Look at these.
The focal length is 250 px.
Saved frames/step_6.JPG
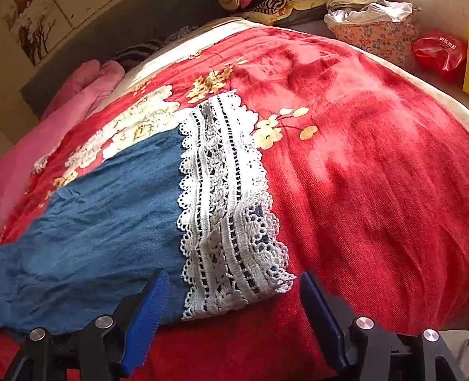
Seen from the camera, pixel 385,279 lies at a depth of 0.105 m.
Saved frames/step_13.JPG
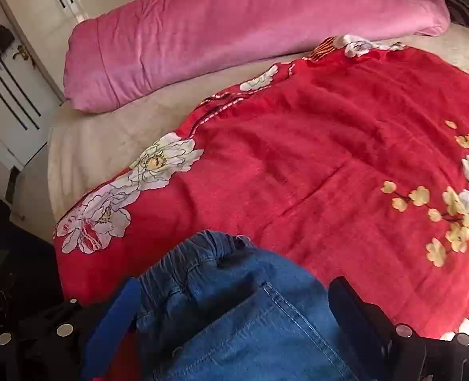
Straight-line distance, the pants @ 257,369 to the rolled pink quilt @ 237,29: 0.532 m.
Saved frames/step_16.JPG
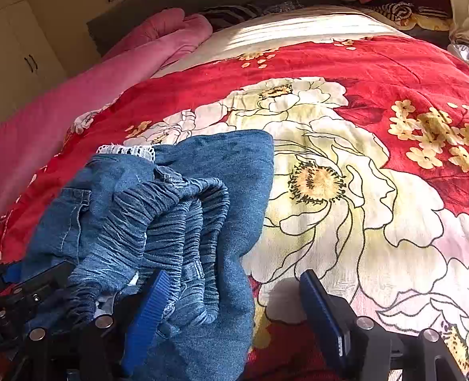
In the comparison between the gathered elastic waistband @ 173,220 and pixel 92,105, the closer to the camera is the gathered elastic waistband @ 173,220.
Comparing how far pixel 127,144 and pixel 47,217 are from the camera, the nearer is pixel 47,217.
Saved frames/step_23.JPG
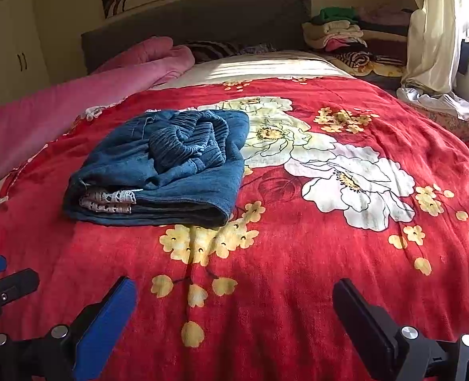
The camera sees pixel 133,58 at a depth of 1.224 m.
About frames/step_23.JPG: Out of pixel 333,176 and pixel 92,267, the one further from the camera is pixel 333,176.
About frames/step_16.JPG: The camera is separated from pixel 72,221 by 0.137 m.
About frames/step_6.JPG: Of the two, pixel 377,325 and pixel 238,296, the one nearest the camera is pixel 377,325.
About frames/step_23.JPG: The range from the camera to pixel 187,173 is 0.245 m.
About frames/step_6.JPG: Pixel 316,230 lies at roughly 0.138 m from the camera.
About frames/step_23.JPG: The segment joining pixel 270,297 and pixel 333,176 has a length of 0.148 m.
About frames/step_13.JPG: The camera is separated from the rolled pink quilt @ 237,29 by 0.424 m.
